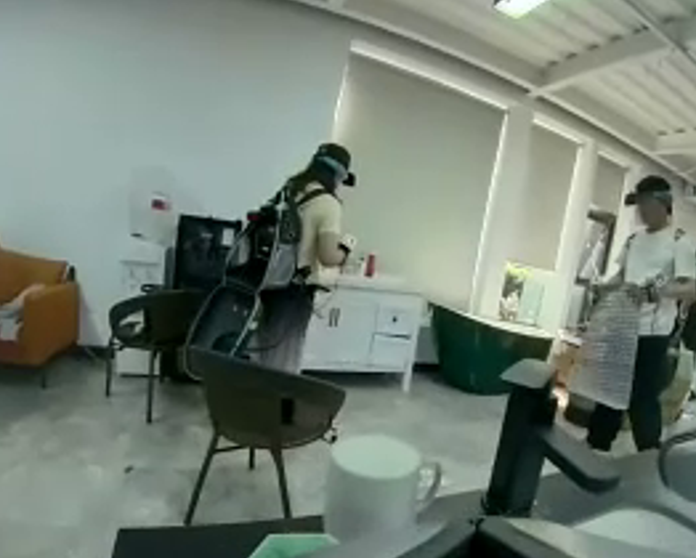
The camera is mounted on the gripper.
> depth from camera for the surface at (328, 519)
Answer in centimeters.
The depth is 32.9 cm.
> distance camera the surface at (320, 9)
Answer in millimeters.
It's about 2900 mm away.
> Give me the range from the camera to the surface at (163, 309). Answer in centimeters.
The surface at (163, 309) sits about 207.1 cm away.
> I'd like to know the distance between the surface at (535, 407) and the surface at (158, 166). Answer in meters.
About 2.918 m, straight-line.
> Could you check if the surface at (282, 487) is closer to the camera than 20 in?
No.
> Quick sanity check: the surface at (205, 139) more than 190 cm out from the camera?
Yes.
